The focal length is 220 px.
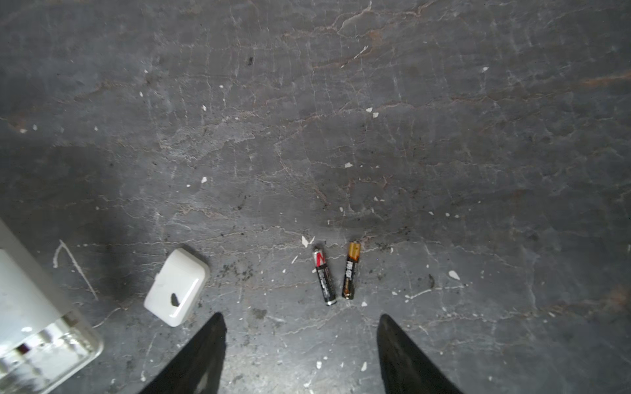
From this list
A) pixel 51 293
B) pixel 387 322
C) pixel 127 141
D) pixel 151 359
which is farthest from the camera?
pixel 127 141

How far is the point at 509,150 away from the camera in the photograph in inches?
7.62

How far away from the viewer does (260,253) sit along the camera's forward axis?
20.0cm

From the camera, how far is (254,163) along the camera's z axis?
21.2cm

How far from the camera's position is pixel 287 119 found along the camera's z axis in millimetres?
215

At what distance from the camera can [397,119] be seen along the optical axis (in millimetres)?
206

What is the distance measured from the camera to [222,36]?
9.19 inches

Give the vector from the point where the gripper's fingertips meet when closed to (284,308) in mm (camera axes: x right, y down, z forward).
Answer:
(-14, 40, 98)

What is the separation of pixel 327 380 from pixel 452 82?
10.68 inches

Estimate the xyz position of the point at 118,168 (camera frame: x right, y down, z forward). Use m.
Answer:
(-0.186, -0.028, 0.224)

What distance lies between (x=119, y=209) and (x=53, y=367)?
12.0 centimetres

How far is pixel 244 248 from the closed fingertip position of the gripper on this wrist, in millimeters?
119

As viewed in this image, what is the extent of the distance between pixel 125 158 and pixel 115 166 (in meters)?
0.012

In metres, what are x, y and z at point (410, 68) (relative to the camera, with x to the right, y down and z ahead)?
(0.104, -0.116, 0.211)

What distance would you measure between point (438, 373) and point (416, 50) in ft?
0.807

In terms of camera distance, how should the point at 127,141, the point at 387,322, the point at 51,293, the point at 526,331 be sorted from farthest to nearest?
the point at 127,141 > the point at 526,331 > the point at 51,293 > the point at 387,322

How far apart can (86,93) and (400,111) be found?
1.079 ft

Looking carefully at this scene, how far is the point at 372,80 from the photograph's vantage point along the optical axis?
213 millimetres

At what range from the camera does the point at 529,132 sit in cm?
19.4

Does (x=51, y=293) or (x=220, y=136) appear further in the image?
(x=220, y=136)

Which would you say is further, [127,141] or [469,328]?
[127,141]

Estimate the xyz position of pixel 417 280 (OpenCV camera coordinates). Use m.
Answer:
(0.098, 0.066, 0.186)

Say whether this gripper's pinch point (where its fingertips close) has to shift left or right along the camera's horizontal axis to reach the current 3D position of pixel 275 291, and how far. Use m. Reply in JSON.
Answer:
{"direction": "left", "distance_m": 0.022}

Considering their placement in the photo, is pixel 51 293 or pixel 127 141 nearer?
pixel 51 293

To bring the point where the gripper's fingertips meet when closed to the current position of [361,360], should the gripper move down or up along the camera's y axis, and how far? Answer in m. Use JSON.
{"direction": "down", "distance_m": 0.075}

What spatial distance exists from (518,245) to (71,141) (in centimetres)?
43.7

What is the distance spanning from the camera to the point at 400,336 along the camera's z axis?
76 mm
